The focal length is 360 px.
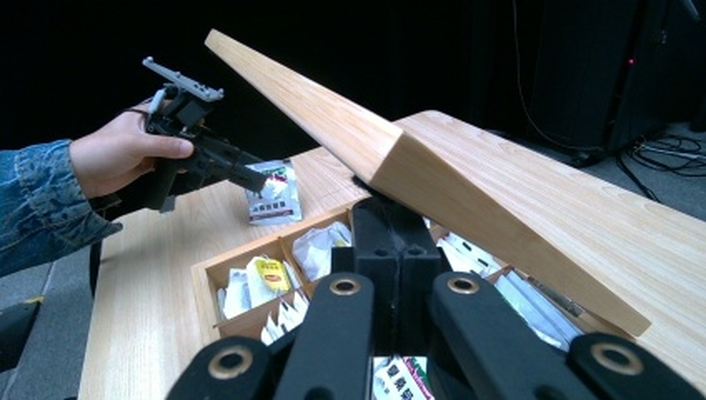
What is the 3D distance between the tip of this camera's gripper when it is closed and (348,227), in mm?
229

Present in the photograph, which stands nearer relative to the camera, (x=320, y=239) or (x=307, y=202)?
(x=320, y=239)

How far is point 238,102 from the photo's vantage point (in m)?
1.003

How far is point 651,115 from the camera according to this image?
5.202ft

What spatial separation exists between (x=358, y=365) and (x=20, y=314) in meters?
1.824

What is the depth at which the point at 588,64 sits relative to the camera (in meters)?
1.425

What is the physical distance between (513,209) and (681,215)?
0.540ft

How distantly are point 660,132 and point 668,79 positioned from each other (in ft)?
0.995

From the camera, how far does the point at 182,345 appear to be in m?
0.335

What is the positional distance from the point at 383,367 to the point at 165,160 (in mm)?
314

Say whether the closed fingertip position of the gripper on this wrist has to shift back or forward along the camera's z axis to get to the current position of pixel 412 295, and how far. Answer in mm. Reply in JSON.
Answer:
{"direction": "back", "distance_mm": 33}

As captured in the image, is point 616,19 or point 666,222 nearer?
point 666,222

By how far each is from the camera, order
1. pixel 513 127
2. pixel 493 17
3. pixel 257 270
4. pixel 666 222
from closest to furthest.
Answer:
1. pixel 257 270
2. pixel 666 222
3. pixel 493 17
4. pixel 513 127

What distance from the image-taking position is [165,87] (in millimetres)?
380

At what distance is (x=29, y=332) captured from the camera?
50.63 inches

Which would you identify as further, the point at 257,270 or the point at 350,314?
the point at 257,270

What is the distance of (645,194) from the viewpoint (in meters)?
1.400

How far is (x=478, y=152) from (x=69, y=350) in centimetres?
143.4

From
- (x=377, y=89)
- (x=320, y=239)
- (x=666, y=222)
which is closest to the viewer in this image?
(x=320, y=239)

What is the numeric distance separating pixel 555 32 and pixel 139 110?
162.0 centimetres

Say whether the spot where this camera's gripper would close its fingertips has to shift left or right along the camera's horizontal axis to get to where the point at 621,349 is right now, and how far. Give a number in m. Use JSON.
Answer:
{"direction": "right", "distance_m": 0.032}

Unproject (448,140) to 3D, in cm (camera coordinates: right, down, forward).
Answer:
(16.0, -9.9, 59.3)

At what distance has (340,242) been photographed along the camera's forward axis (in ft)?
1.046

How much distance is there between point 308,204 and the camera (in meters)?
0.498

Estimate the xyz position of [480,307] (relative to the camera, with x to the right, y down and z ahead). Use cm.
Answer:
(2.3, 1.9, 6.5)

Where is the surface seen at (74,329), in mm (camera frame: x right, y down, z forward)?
(-987, 455, 1275)

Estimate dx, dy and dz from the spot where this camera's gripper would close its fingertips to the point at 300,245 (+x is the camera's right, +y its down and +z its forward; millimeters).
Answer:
(-55, 32, 211)
